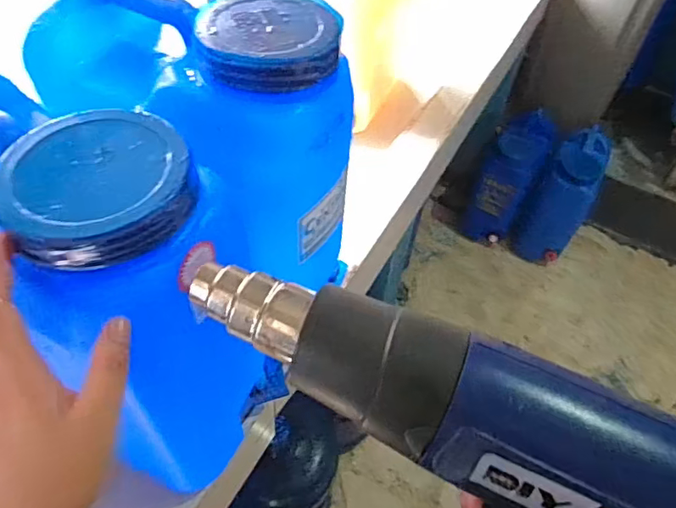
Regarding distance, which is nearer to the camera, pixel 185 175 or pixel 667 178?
pixel 185 175

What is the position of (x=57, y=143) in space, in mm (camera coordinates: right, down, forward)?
(-182, -72, 346)

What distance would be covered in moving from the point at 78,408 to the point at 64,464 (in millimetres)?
26

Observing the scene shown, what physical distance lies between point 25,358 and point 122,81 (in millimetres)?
345

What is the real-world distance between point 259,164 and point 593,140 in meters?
1.53

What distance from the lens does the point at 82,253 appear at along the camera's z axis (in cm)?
33.3

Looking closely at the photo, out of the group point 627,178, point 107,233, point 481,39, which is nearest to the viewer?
point 107,233

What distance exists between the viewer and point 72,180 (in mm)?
334

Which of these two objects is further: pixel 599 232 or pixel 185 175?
pixel 599 232

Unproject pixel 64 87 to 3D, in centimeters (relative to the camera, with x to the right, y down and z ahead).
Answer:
(-26.4, -16.1, 51.8)

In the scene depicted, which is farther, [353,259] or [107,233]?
[353,259]

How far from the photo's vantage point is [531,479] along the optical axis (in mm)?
217

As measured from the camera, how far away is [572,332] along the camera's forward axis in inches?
67.40

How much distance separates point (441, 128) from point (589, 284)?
3.529ft

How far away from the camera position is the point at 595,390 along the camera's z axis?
23.4 centimetres

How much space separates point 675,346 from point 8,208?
187.5 centimetres

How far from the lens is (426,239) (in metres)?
1.92

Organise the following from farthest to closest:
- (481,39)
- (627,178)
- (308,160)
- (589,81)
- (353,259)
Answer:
(627,178) → (589,81) → (481,39) → (353,259) → (308,160)

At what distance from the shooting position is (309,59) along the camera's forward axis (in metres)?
0.42

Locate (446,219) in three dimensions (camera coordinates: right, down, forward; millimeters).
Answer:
(399, -126, 1960)

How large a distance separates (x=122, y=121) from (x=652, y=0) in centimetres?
159.7

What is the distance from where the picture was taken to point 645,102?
6.319ft

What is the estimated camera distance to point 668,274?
1793 mm
